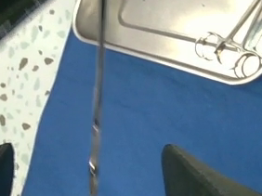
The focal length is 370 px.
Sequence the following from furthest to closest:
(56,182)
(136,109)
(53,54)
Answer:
(53,54)
(56,182)
(136,109)

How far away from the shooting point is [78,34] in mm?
445

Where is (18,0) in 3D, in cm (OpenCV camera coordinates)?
(-3.7, -3.2, 11.7)

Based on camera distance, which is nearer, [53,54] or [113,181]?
[113,181]

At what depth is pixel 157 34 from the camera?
0.429m

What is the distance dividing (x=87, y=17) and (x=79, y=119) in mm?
133

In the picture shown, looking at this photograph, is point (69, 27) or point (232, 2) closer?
point (232, 2)

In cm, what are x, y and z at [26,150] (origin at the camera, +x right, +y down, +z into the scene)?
(-16.0, 8.1, 54.4)

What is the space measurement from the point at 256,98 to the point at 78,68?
238 millimetres

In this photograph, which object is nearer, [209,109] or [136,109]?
[209,109]

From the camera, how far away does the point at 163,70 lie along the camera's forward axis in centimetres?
42.0

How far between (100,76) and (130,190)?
14.6 centimetres

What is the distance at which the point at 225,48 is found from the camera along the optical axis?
38.1cm

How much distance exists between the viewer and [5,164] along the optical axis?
130 mm

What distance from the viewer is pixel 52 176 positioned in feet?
1.641

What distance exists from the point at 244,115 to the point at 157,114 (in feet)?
0.315

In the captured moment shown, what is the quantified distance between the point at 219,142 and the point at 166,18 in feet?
0.495

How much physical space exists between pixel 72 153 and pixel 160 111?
0.145 m

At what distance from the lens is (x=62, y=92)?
50.8 cm

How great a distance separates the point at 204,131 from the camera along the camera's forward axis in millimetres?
384

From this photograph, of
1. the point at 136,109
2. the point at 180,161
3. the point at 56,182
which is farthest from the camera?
the point at 56,182

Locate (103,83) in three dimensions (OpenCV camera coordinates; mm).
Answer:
(-36, -19, 467)

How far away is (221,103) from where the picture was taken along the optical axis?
37.7 centimetres
